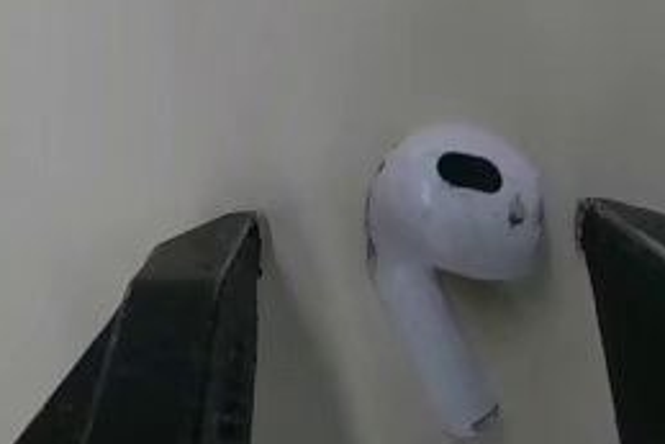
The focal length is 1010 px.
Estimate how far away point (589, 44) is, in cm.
10.2
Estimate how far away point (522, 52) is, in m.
0.102
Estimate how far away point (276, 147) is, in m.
0.101
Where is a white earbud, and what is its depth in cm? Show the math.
Pixel: (448, 247)
Opposite edges: (454, 124), (454, 435)
Size in the image = 435 − 124 = 311 px
True size ≈ 3.1 cm
Distance from the camera = focal length × true size ÷ size in the image = 1010 × 3.1 ÷ 311 = 10.1 cm
